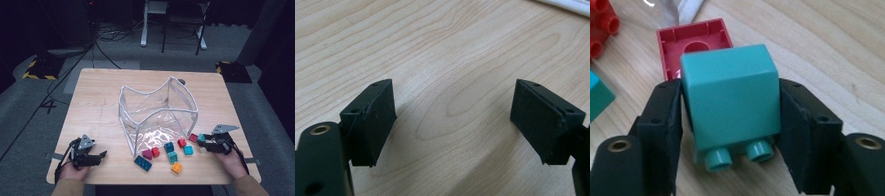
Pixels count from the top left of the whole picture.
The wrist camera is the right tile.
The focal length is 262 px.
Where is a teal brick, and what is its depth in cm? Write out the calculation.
Position in the image: (730, 100)
Opposite edges: (689, 113), (779, 102)
Size in pixels = √((779 − 689)² + (113 − 102)²) = 91 px
Physical size ≈ 2.9 cm
Distance = focal length × physical size / size in pixels = 262 × 2.9 / 91 = 8.3 cm
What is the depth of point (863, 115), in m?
0.113
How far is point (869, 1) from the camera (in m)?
0.141
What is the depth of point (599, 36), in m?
0.131
